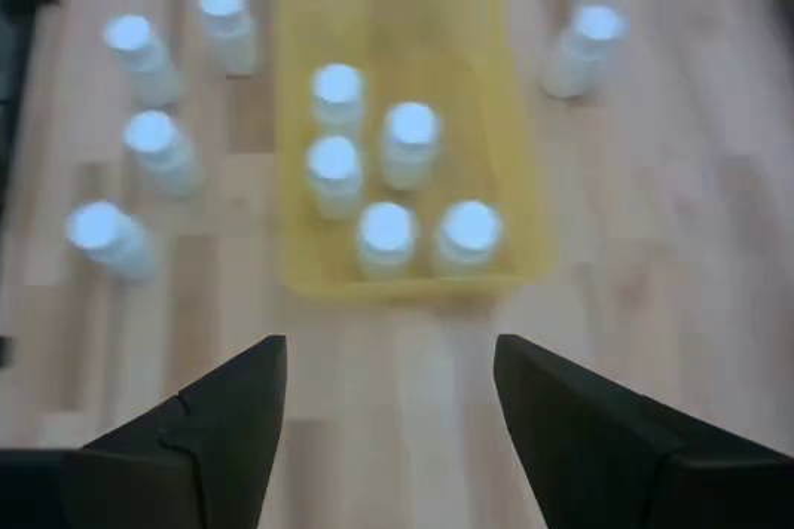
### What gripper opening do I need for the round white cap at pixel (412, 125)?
approximately 3.6 cm

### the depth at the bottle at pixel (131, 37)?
approximately 37.6 cm

